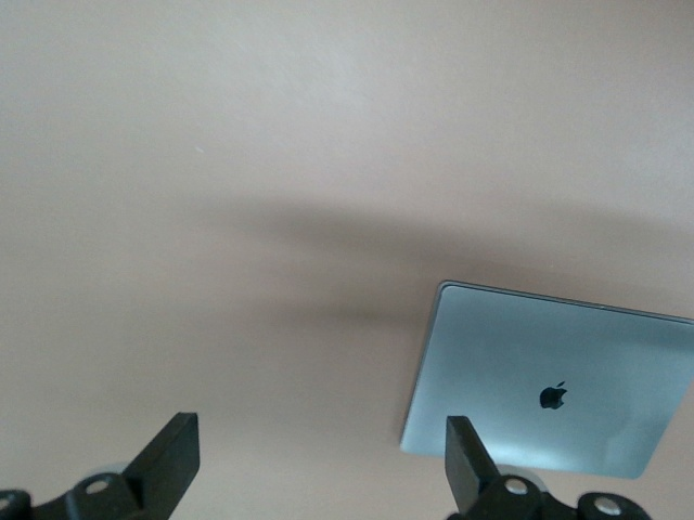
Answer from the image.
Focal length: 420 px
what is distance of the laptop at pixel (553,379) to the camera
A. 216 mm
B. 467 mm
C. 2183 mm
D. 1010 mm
B. 467 mm
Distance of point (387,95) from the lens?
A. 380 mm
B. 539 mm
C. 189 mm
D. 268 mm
A. 380 mm
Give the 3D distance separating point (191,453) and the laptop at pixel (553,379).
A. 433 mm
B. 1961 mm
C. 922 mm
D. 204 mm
A. 433 mm
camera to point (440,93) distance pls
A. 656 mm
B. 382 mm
B. 382 mm
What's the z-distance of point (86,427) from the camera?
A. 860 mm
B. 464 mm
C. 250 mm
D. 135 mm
B. 464 mm
